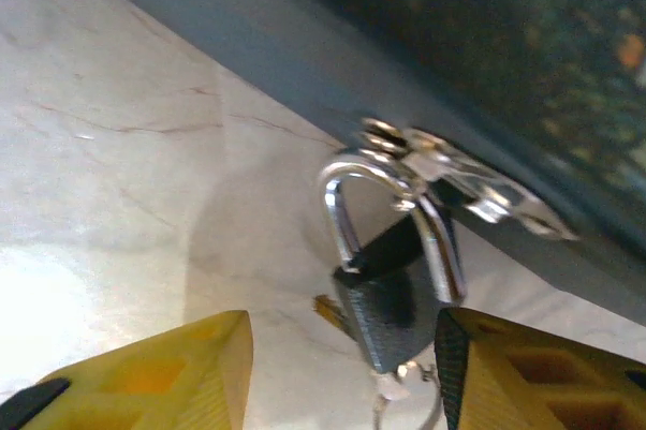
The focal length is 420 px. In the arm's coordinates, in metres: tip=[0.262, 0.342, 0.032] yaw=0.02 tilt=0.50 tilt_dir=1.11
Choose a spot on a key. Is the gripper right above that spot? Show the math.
Key: pixel (393, 385)
Where the gripper would land: (329, 309)
Offset right in the image ≈ 0.018 m
Offset up in the image ≈ -0.023 m
Image right, in the arm's axes = (cos(yaw), sin(yaw)) = (cos(0.02), sin(0.02)) = (1.000, 0.020)
Image up, in the arm's axes = (-sin(yaw), cos(yaw)) = (-0.020, 1.000)
Move = offset right × image right + offset up × image up = 0.018 × (1.000, 0.020) + (-0.023) × (-0.020, 1.000) = (0.018, -0.023) m
Goal = tip + move = (0.262, 0.342) + (0.018, -0.023) = (0.280, 0.319) m
Length of the move = √(0.018² + (-0.023)²) = 0.029 m
Lined up (within 0.02 m)? 0.029 ≥ 0.02, so no
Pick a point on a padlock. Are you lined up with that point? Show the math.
Padlock: pixel (393, 317)
Where the gripper would land: (329, 309)
Offset right in the image ≈ 0.011 m
Offset up in the image ≈ 0.003 m
Image right, in the arm's axes = (cos(yaw), sin(yaw)) = (cos(0.02), sin(0.02)) = (1.000, 0.020)
Image up, in the arm's axes = (-sin(yaw), cos(yaw)) = (-0.020, 1.000)
Move = offset right × image right + offset up × image up = 0.011 × (1.000, 0.020) + 0.003 × (-0.020, 1.000) = (0.011, 0.003) m
Goal = tip + move = (0.262, 0.342) + (0.011, 0.003) = (0.273, 0.345) m
Length of the move = √(0.011² + 0.003²) = 0.011 m
Lined up (within 0.02 m)? 0.011 < 0.02, so yes
